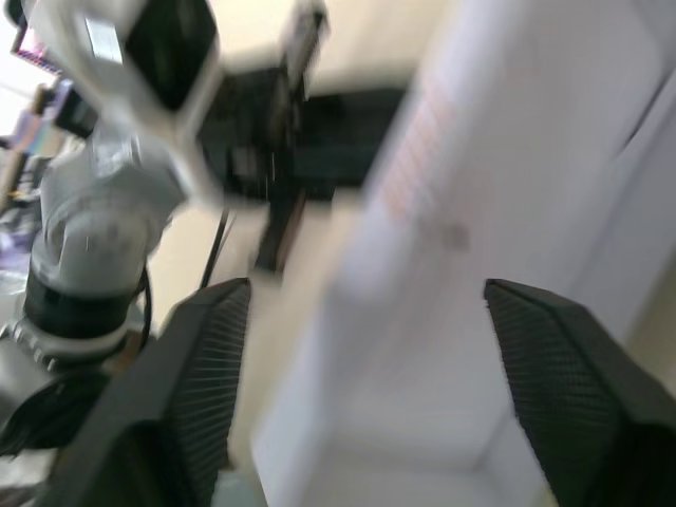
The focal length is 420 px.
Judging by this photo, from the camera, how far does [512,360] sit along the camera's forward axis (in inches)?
3.44

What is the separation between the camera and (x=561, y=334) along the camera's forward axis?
2.77 inches

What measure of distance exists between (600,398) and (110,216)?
0.687ft

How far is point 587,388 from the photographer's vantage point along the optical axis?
64 millimetres

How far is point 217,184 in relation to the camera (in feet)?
0.508

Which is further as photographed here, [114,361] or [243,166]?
[114,361]

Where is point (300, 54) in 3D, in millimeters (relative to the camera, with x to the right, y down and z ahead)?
(-13, -78, 163)

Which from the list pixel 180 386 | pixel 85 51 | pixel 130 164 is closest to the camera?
pixel 180 386

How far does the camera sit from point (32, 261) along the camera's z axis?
22.2 cm

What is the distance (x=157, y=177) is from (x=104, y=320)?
0.103m

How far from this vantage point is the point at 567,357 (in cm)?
6.9

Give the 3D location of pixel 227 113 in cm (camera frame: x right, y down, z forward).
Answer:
(-3.7, -5.0, 14.8)

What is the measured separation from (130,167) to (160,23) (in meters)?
0.086

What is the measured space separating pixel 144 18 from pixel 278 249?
8.7cm

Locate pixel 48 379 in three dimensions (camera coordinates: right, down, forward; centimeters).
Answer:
(-16.8, 7.5, 24.4)

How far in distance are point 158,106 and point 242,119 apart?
31 mm

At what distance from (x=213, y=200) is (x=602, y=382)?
13.5 centimetres

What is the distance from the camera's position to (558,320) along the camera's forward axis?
7.3 centimetres

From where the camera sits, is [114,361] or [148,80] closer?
[148,80]

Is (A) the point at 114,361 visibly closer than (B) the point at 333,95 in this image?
No

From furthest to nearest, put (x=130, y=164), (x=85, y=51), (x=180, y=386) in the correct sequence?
(x=130, y=164), (x=85, y=51), (x=180, y=386)

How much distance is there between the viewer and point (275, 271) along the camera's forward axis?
0.162 m

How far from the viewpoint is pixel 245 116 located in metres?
0.149
